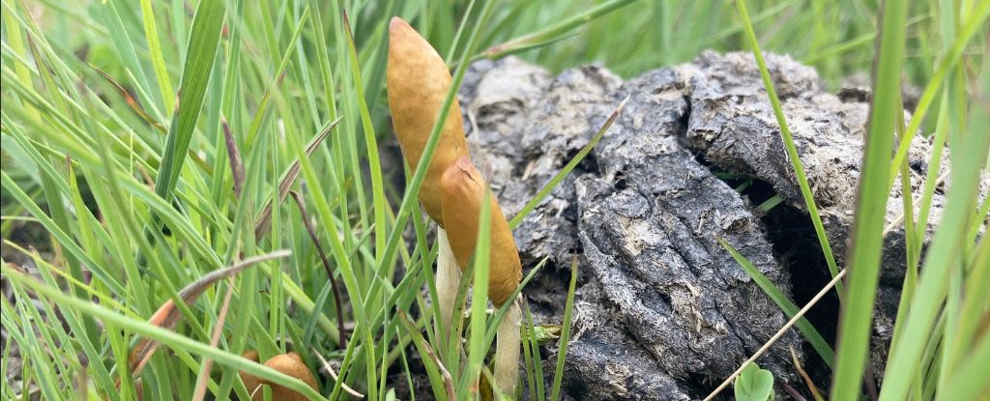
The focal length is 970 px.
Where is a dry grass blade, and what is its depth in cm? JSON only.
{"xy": [190, 297], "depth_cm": 17.4}
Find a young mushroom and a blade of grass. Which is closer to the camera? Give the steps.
Young mushroom: at (413, 135), depth ≈ 17.3 cm
Blade of grass: at (567, 168), depth ≈ 19.7 cm
Comparison: 17.3 < 19.7
Closer: young mushroom
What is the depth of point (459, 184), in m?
0.16
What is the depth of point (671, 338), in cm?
21.3
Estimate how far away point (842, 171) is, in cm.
22.0
